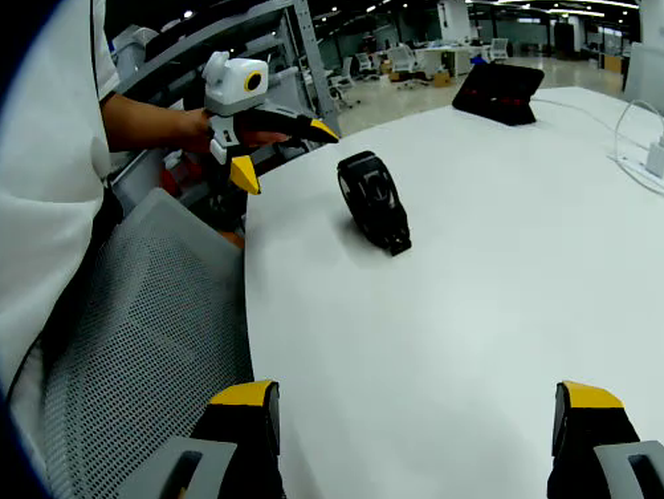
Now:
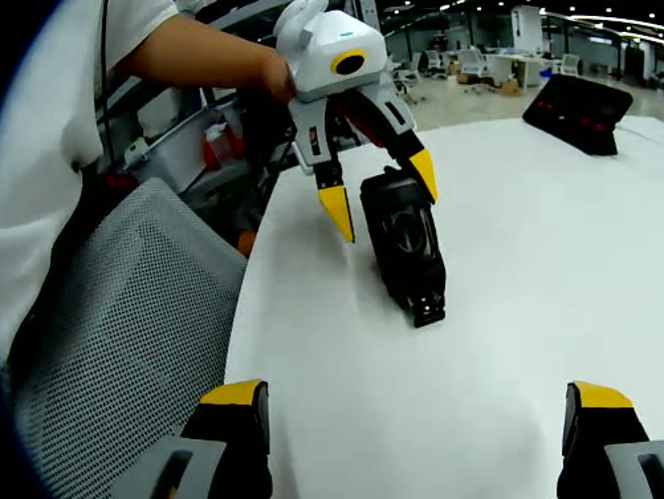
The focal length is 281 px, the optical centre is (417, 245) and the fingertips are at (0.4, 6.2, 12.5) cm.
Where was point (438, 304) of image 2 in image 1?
[405, 236]
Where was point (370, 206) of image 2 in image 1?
[348, 175]
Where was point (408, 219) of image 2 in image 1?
[377, 179]
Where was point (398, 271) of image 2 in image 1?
[372, 220]
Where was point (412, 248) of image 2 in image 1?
[382, 197]
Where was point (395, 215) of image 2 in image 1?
[367, 176]
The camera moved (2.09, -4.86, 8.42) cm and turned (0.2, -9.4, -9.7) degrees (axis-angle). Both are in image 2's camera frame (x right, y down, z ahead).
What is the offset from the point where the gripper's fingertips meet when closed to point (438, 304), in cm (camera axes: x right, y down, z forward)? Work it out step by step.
Same point in image 1: (405, 236)
Lens distortion: small
Without the rotation = (405, 236) rotated by (-0.2, 9.4, 9.7) degrees = (453, 239)
Disparity in y = 239 - 304 = -65 px
Pixels from centre = 239 - 245 = -6 px
Depth = (focal length · move down - pixels from centre · move ahead) / disparity = (281 · (-4.86) - (-6) · 8.42) / (-65) = (-1365.66 - (-50.52)) / (-65) = -1315.14 / (-65) = 20.2 cm
Right of the camera = (x - centre x) · depth / focal length = (438 - 417) · 20.2 / 281 = 1.5 cm
Down from the camera = (y - centre y) · depth / focal length = (304 - 245) · 20.2 / 281 = 4.2 cm
Offset = (right, down, depth) - fingertips = (1.5, 4.2, 20.2) - (0.4, 6.2, 12.5) = (1.1, -2.0, 7.7) cm
Would the fingertips close on that exact spot? no
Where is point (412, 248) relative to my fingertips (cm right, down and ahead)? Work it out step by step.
Same point in image 1: (382, 197)
Lens distortion: small
Without the rotation = (382, 197) rotated by (-0.2, 9.4, 9.7) degrees = (437, 197)
Disparity in y = 197 - 248 = -51 px
Pixels from centre = 197 - 245 = -48 px
Depth = (focal length · move down - pixels from centre · move ahead) / disparity = (281 · (-4.86) - (-48) · 8.42) / (-51) = (-1365.66 - (-404.16)) / (-51) = -961.5 / (-51) = 18.9 cm
Right of the camera = (x - centre x) · depth / focal length = (412 - 417) · 18.9 / 281 = -0.3 cm
Down from the camera = (y - centre y) · depth / focal length = (248 - 245) · 18.9 / 281 = 0.2 cm
Offset = (right, down, depth) - fingertips = (-0.3, 0.2, 18.9) - (0.4, 6.2, 12.5) = (-0.7, -6.0, 6.4) cm
Would the fingertips close on that exact spot? no
